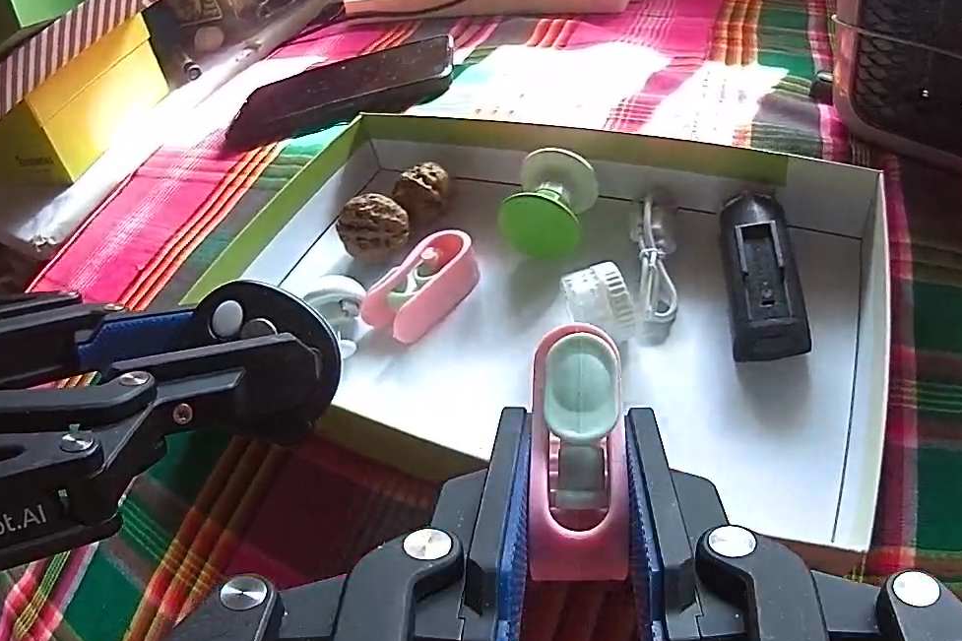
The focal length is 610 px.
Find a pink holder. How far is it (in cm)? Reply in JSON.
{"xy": [439, 269], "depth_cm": 23.3}
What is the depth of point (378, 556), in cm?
7.5
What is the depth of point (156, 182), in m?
0.35
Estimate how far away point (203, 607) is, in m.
0.06
